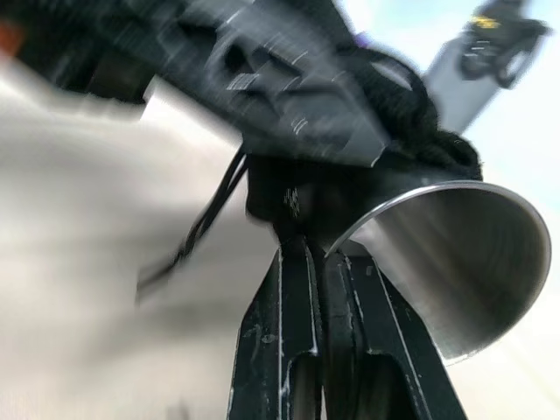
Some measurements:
[INFO] depth to the metal cup at column 464, row 262: 0.109 m
[INFO] the metal cup at column 464, row 262 ↔ the surface at column 263, row 141 distance: 0.079 m
[INFO] dist the surface at column 150, row 61 to the surface at column 500, row 289: 0.108 m
[INFO] the surface at column 150, row 61 depth (from camera): 0.067 m
[INFO] farthest of the surface at column 129, row 357 and the surface at column 263, row 141: The surface at column 129, row 357
[INFO] depth of the surface at column 458, row 325: 0.106 m
[INFO] depth to the surface at column 501, row 202: 0.083 m
